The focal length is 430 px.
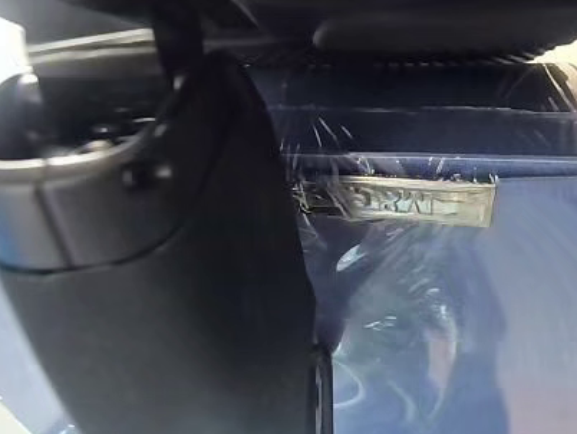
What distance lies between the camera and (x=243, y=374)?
66 mm

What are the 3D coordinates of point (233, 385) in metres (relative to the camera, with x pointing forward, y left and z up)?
(0.067, 0.008, -0.025)

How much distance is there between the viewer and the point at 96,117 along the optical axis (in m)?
0.056

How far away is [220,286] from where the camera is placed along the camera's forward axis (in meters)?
0.057

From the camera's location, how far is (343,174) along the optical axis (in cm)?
8.3

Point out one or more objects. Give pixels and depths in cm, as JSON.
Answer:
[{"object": "small metal tag", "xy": [401, 200], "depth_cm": 8.4}]

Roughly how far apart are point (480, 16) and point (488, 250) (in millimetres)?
46

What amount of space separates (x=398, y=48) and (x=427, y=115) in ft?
0.060

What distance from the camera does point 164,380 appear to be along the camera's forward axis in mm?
62

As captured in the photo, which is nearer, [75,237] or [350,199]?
[75,237]

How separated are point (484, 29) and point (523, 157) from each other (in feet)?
0.086

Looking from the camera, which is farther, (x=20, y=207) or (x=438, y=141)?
(x=438, y=141)

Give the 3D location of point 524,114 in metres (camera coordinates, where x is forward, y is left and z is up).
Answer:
(0.077, -0.045, 0.020)

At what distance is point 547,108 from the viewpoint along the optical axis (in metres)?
0.076

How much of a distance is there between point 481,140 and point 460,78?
0.017 m

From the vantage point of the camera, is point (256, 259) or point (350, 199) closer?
point (256, 259)

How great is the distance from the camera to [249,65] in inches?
3.65

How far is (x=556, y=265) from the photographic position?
0.078 metres
